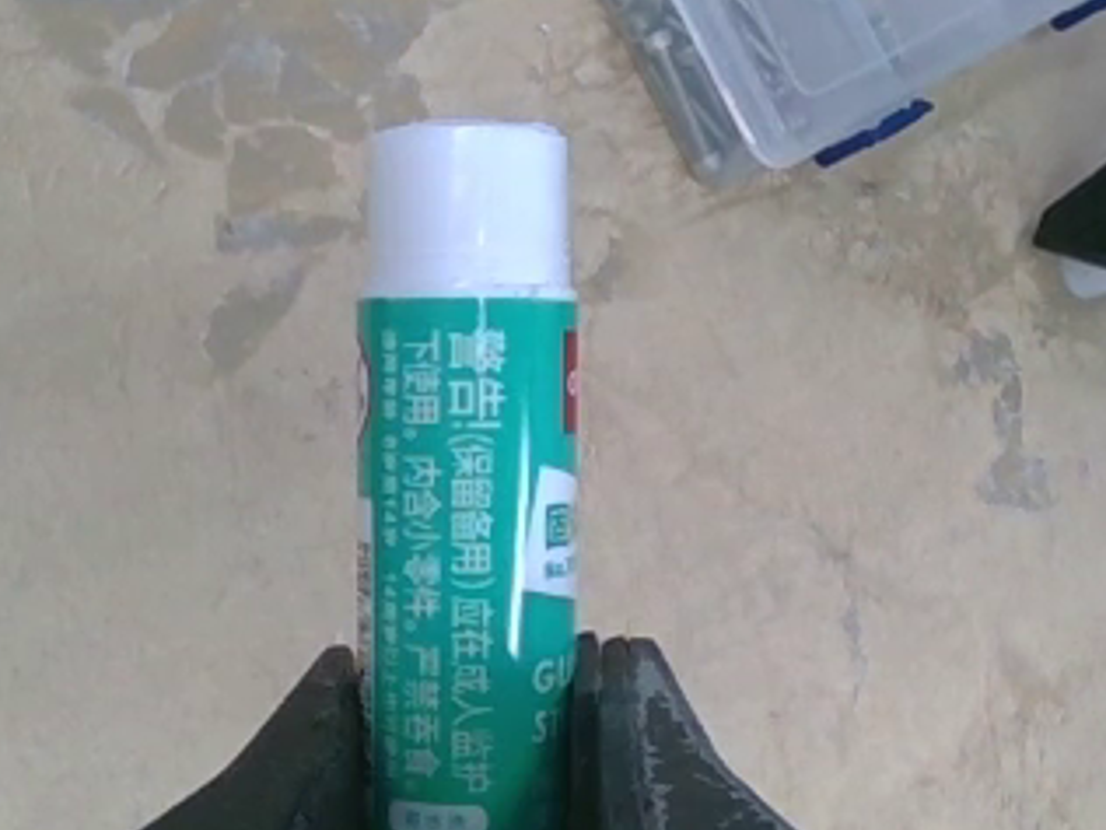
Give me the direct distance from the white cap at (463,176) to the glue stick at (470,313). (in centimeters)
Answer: Straight line: 1.1 cm.
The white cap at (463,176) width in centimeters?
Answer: Looks like 1.7 cm.
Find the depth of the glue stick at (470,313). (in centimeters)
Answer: Its depth is about 12.3 cm.
